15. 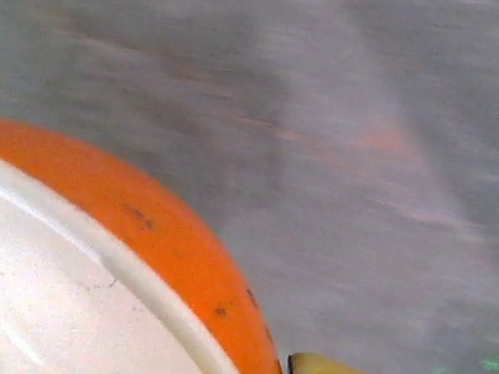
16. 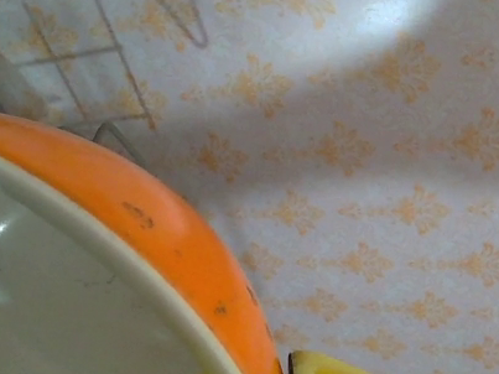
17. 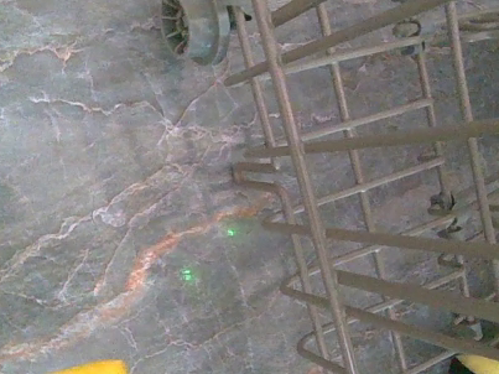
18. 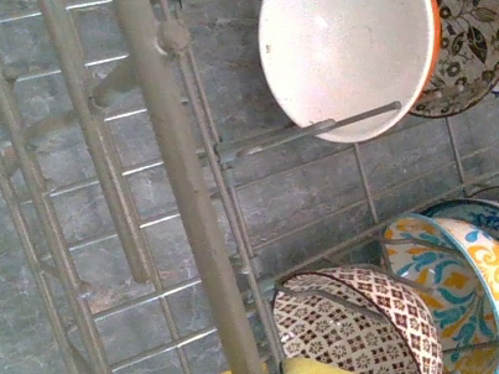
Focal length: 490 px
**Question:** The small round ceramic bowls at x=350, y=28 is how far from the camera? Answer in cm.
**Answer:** approximately 29.1 centimeters

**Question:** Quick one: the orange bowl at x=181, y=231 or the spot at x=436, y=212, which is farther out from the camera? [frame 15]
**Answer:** the spot at x=436, y=212

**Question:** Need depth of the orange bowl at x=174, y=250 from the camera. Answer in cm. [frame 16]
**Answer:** approximately 6.9 centimeters

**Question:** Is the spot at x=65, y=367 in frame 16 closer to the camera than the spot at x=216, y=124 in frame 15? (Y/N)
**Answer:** Y

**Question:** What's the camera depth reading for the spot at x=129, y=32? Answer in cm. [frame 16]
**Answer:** approximately 43.2 centimeters

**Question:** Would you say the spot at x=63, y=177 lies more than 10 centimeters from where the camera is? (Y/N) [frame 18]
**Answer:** Y

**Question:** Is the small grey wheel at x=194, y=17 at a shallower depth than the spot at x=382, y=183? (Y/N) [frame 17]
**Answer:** Y

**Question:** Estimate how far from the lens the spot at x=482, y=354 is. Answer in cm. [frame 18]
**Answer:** approximately 30.3 centimeters

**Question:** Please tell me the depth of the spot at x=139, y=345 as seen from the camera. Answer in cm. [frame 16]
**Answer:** approximately 10.8 centimeters

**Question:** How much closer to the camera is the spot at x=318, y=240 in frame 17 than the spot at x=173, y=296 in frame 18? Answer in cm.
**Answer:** 15.5 centimeters

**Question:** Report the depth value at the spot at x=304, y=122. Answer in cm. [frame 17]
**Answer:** approximately 26.0 centimeters

